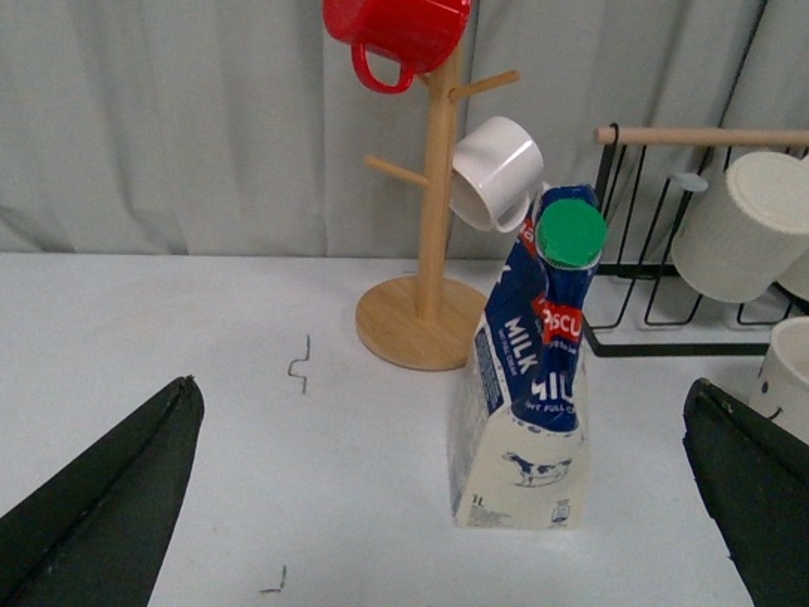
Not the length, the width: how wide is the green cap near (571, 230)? approx. 30 mm
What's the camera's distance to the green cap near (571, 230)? approx. 269 mm
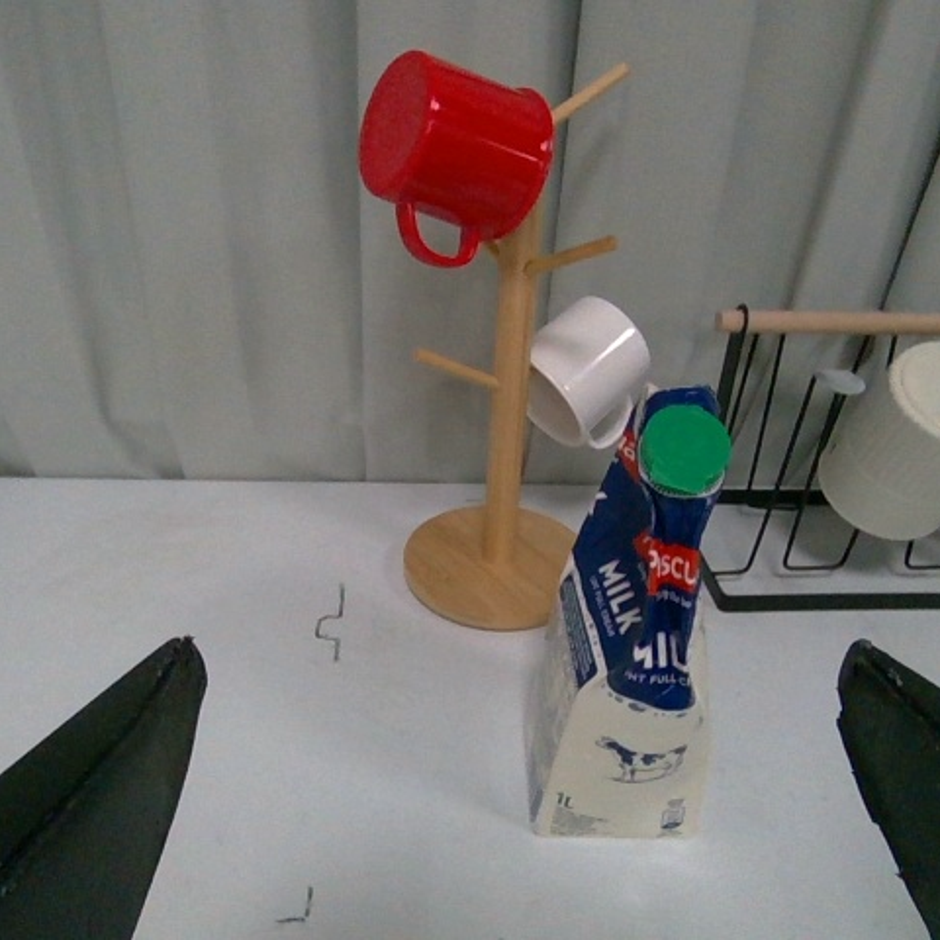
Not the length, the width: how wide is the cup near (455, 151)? approx. 92 mm
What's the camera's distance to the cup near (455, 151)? approx. 348 mm
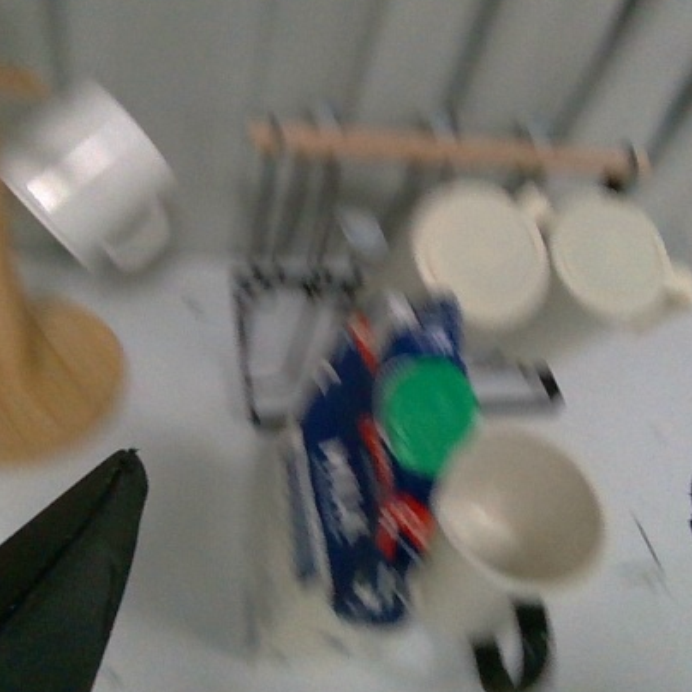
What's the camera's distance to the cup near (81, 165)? approx. 325 mm
